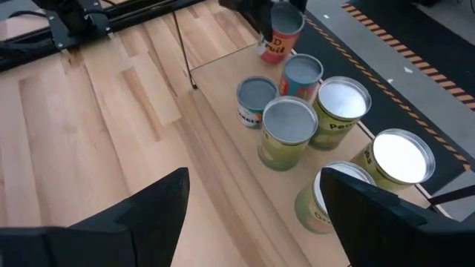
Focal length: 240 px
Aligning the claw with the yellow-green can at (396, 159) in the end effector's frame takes 17.4 cm right and 6.7 cm down.
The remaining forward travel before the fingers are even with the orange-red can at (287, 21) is 33.5 cm.
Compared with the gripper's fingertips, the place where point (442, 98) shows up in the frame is higher.
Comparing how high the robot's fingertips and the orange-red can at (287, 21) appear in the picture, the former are lower.
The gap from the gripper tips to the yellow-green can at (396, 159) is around 24.3 cm.
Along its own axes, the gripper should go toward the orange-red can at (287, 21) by 7.2 cm right and 9.2 cm up.
